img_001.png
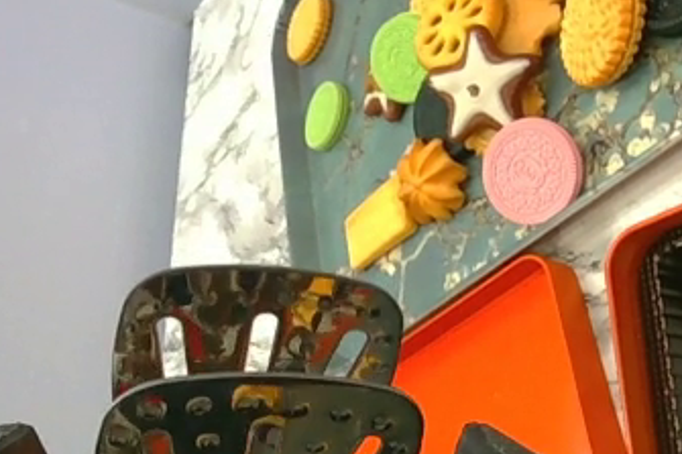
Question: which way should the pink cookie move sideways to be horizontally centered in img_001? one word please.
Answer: left

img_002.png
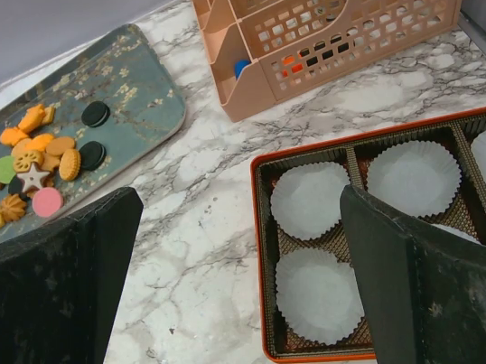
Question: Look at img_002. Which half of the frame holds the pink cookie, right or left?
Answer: left

